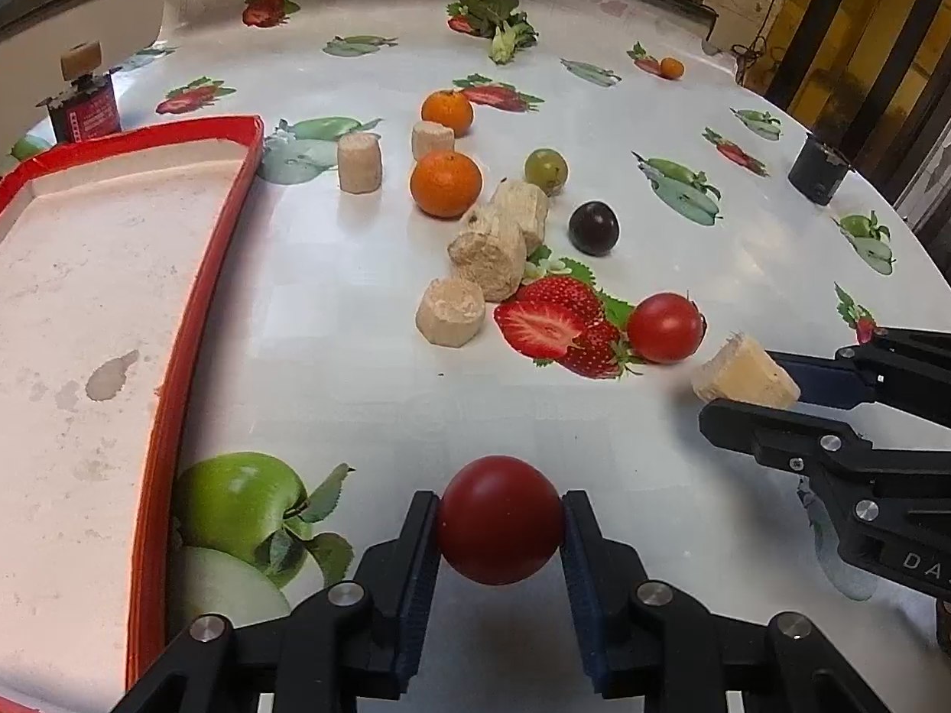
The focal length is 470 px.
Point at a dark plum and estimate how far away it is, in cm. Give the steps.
Pixel: (592, 227)
Edge pixels: (572, 214), (616, 243)
Span in the image = √((616 - 572)² + (243 - 214)²) = 53 px
Physical span ≈ 2.7 cm
Depth = focal length × physical span / span in the image = 470 × 2.7 / 53 = 23.9 cm
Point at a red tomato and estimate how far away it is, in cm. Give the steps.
Pixel: (501, 520)
Edge pixels: (452, 567), (543, 476)
Span in the image = √((543 - 452)² + (567 - 476)²) = 129 px
Physical span ≈ 3.1 cm
Depth = focal length × physical span / span in the image = 470 × 3.1 / 129 = 11.3 cm
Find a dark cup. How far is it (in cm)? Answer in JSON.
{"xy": [818, 169], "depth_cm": 38.1}
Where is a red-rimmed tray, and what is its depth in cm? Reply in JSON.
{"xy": [217, 227], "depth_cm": 16.2}
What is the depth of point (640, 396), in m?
0.19
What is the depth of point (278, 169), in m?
0.24
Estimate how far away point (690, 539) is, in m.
0.16
